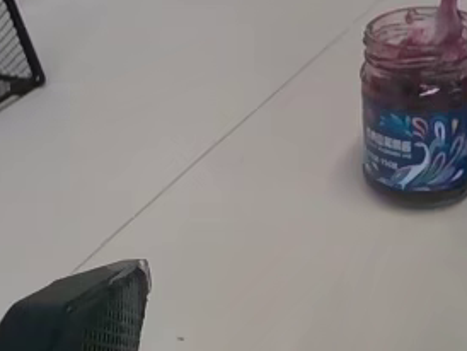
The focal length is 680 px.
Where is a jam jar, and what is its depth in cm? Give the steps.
Location: (421, 86)
Edges: (424, 7), (424, 205)
Apparent size = 205 - 7 = 198 px
Real size ≈ 8.8 cm
Depth = focal length * real size / apparent size = 680 * 8.8 / 198 = 30.2 cm
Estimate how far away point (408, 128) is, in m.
0.286
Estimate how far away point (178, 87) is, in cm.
44.7
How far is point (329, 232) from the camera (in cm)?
31.7
